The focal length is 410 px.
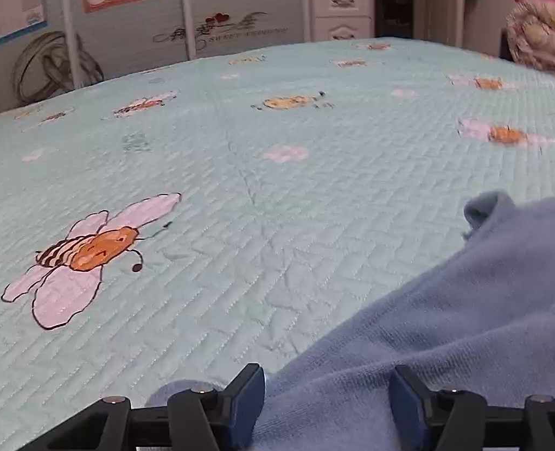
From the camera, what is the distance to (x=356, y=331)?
0.631 feet

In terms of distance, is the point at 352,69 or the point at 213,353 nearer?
the point at 213,353

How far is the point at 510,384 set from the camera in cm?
14.4

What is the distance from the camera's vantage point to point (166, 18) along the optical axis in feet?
6.784

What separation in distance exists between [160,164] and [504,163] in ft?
1.371

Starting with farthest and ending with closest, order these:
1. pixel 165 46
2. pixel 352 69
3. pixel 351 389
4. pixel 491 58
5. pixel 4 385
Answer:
1. pixel 165 46
2. pixel 491 58
3. pixel 352 69
4. pixel 4 385
5. pixel 351 389

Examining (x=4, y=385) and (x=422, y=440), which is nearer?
(x=422, y=440)

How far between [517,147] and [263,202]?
35.0cm

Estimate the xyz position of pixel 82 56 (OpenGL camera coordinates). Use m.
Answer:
(-1.160, 1.011, -2.030)

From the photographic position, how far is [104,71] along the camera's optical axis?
212.1 centimetres

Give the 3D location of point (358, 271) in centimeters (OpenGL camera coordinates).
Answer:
(5.6, -3.1, -27.2)

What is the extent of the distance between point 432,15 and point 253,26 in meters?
1.507

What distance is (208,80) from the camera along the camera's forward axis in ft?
3.168

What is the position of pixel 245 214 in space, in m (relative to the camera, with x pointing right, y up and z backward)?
(-0.028, 0.010, -0.356)

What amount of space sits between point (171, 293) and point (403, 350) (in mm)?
165

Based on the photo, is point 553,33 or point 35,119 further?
point 553,33

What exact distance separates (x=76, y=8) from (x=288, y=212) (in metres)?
2.309

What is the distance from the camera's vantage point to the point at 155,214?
37.9cm

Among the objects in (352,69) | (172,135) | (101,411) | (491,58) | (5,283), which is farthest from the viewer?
(491,58)

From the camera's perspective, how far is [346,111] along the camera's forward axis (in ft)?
2.019

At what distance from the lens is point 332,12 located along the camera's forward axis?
2.245 meters

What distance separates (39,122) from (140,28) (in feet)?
4.739

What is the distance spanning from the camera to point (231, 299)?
0.262m
